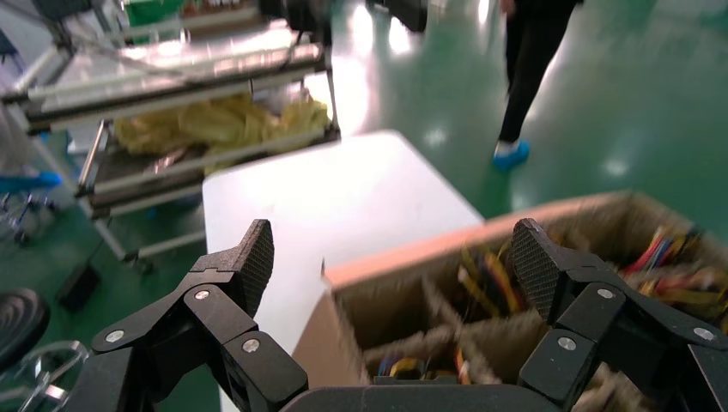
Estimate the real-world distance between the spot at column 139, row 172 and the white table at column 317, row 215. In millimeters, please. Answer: roughly 1080 mm
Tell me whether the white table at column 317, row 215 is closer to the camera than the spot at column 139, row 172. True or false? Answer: True.
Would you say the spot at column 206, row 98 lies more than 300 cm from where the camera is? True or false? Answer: False.
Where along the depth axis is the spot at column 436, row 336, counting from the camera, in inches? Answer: Its depth is about 13.1 in.
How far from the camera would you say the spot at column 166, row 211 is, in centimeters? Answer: Close to 202.8 cm.
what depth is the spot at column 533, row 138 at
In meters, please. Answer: Its depth is about 2.267 m.
